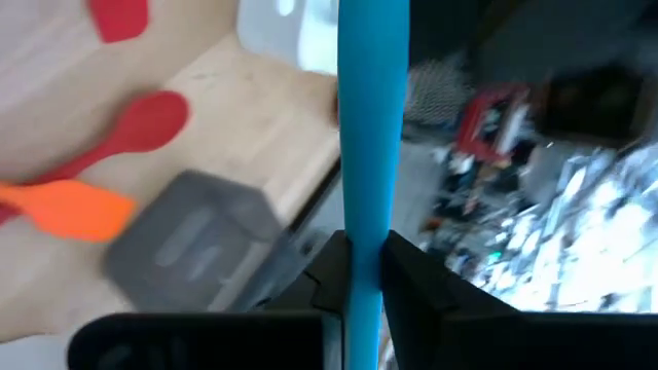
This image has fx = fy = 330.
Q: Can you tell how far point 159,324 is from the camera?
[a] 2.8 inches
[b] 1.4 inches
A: b
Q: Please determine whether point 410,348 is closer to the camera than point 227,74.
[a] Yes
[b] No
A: a
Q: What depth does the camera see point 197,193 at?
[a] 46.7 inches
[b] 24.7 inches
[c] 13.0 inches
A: c
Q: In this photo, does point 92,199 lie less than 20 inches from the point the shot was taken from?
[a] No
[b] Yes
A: b
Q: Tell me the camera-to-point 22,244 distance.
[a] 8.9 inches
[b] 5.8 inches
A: a
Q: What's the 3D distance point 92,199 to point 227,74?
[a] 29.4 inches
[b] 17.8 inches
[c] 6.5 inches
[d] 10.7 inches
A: c
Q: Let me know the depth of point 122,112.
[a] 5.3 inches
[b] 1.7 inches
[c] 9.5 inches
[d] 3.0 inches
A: c
